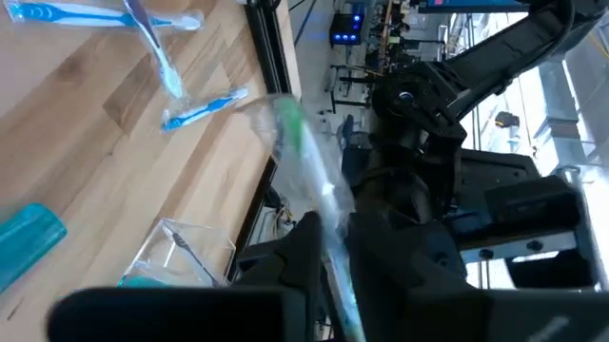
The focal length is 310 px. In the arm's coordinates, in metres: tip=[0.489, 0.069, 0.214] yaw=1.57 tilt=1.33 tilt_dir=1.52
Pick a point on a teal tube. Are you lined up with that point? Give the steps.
Teal tube: at (28, 241)
Going straight down, the gripper lands at: (334, 224)
Gap right in the image ≈ 0.026 m, ignoring height (the point only appears left of the landing spot because of the viewpoint)
Gap up in the image ≈ -0.063 m
Image right, in the arm's axes = (cos(yaw), sin(yaw)) = (cos(1.57), sin(1.57)) = (0.001, 1.000)
Image up, in the arm's axes = (-sin(yaw), cos(yaw)) = (-1.000, 0.001)
Move = gap right × image right + gap up × image up = 0.026 × (0.001, 1.000) + (-0.063) × (-1.000, 0.001) = (0.063, 0.026) m
Goal = tip + move = (0.489, 0.069) + (0.063, 0.026) = (0.552, 0.095) m
Length of the move = √(0.063² + 0.026²) = 0.068 m
Lined up (within 0.02 m)? 0.068 ≥ 0.02, so no
